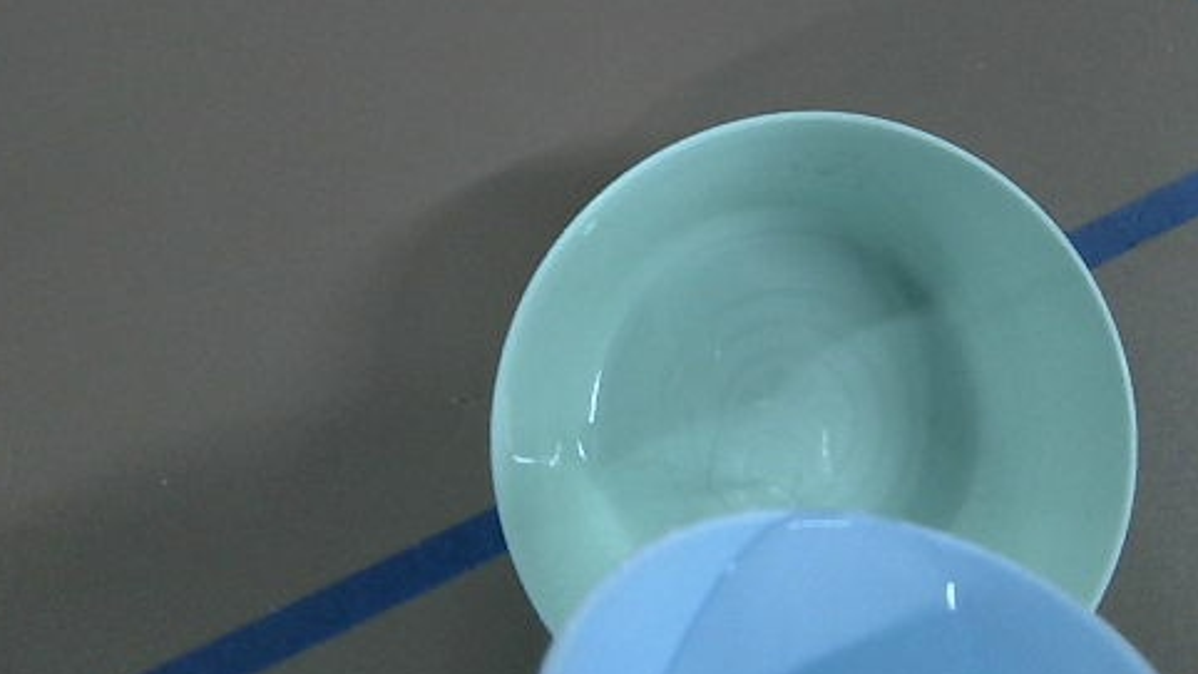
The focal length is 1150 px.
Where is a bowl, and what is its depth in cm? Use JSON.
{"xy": [813, 309], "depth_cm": 25.6}
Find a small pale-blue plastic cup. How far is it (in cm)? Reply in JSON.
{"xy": [776, 660], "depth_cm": 17.4}
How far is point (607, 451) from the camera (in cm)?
24.5
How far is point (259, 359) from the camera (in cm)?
24.7
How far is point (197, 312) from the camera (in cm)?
24.7
